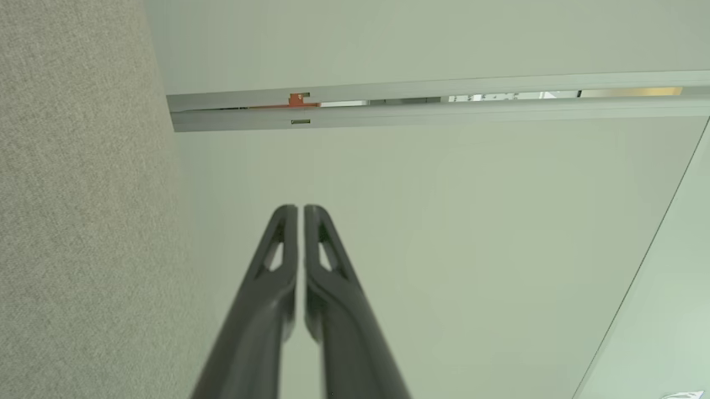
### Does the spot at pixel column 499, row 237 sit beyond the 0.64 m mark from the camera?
Yes.

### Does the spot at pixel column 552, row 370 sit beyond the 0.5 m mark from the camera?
Yes.

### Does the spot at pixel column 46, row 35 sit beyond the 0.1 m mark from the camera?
Yes.

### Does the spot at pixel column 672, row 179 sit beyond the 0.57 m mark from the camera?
Yes.

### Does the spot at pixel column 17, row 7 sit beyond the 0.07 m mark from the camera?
Yes.

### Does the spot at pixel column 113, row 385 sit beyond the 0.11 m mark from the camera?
Yes.

